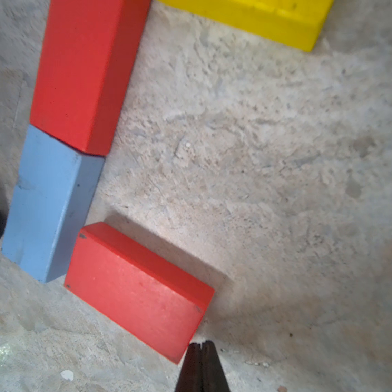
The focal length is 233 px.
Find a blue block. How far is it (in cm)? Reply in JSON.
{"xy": [45, 211], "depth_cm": 10.0}
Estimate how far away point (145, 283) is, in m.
0.089
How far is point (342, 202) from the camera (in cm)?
8.2
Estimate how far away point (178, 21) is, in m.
0.087
